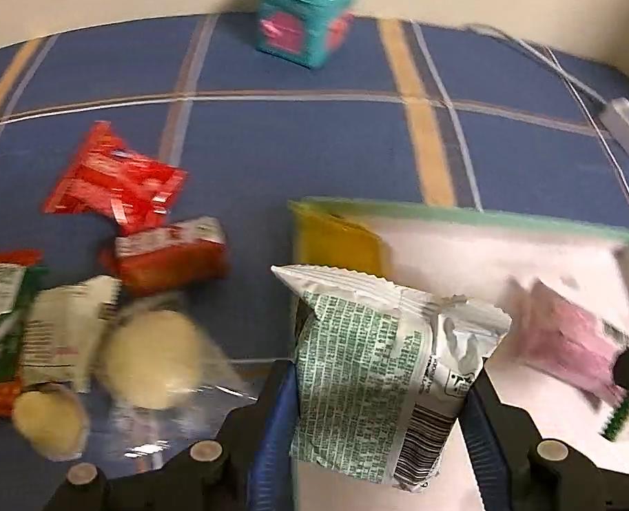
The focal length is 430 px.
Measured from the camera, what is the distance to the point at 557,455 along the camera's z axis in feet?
0.21

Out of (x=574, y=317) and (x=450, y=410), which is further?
(x=574, y=317)

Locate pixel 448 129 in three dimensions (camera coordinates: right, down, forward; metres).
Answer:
(0.118, -0.115, 0.356)

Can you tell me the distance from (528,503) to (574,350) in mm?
210

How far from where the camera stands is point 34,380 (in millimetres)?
203

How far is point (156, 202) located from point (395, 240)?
6.57 inches

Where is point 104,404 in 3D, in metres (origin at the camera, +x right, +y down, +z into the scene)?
(-0.129, 0.087, 0.222)

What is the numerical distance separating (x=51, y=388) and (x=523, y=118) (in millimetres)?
461

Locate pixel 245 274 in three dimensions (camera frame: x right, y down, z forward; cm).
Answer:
(-4.5, 1.2, 27.2)

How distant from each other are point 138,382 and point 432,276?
197 mm

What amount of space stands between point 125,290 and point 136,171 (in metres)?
0.08

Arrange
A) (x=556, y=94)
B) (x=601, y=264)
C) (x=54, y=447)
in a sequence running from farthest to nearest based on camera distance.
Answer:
(x=556, y=94)
(x=601, y=264)
(x=54, y=447)

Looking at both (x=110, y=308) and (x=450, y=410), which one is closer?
(x=450, y=410)

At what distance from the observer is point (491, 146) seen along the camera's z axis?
35.2cm

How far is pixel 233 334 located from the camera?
0.25 meters

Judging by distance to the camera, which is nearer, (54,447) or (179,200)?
(54,447)

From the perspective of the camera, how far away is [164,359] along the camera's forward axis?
0.673 feet

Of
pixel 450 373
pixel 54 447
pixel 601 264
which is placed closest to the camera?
pixel 450 373

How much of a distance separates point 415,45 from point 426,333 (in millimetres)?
414

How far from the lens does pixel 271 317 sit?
0.26m

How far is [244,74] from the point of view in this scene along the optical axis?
14.46 inches

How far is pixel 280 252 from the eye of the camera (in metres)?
0.28

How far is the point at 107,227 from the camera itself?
27.9 cm
